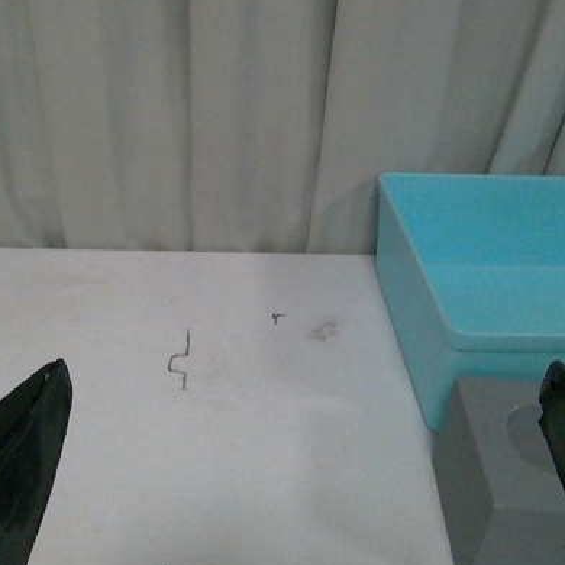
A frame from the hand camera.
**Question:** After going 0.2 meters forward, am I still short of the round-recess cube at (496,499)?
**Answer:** No.

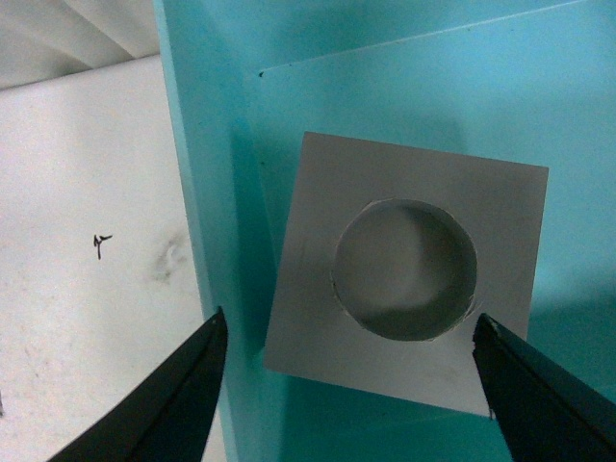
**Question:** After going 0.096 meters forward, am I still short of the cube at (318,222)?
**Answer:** No.

